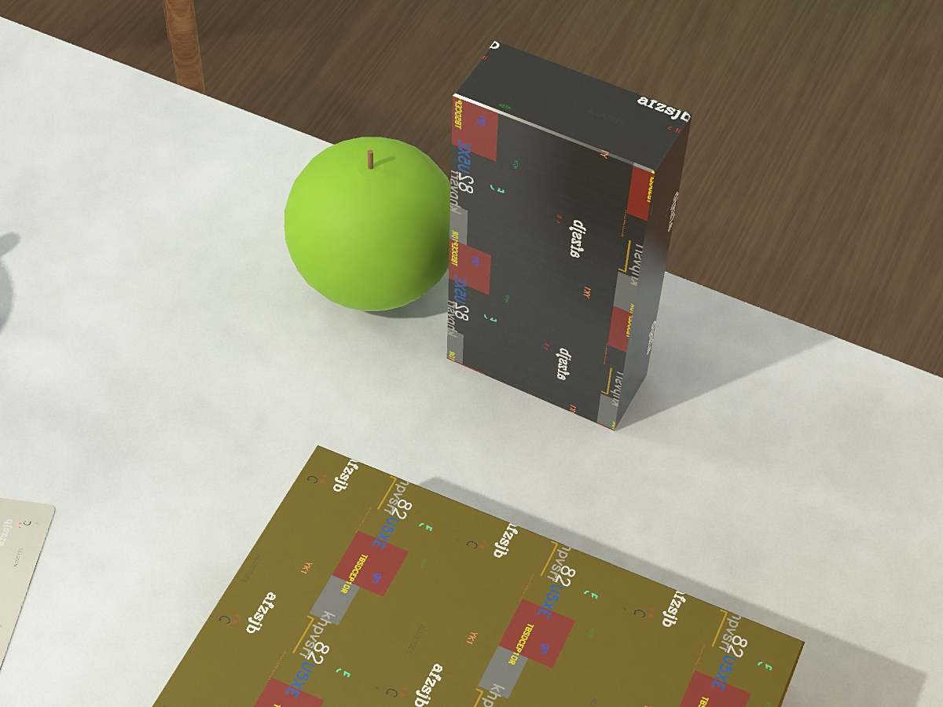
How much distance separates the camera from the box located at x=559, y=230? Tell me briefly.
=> Maybe 70 centimetres.
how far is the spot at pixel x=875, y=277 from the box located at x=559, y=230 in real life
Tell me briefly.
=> Close to 140 centimetres.
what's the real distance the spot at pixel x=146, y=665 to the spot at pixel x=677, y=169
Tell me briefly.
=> Somewhere around 30 centimetres.
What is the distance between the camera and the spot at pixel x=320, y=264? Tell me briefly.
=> Approximately 78 centimetres.
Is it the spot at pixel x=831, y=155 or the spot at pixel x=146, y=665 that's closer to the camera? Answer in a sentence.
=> It looks like the spot at pixel x=146, y=665 is nearer.
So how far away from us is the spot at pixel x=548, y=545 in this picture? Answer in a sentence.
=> Its depth is about 68 centimetres.
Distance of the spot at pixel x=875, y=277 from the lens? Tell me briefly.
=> 203 centimetres.
